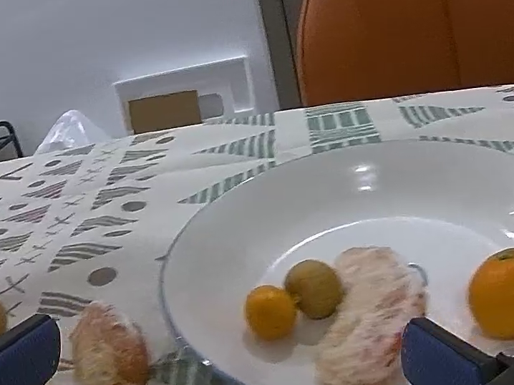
(1) What camera-frame translation would place the small green fruit @ x=313, y=288 exactly where the small orange @ x=270, y=313 is (left/right, up/down, forward/back)?
Solution: 0.8in to the left / 0.4in down / 0.2in back
(2) Suppose the fingers open to 0.37in. Is the small orange @ x=270, y=313 too wide to slip between them? (yes/no)
Solution: yes
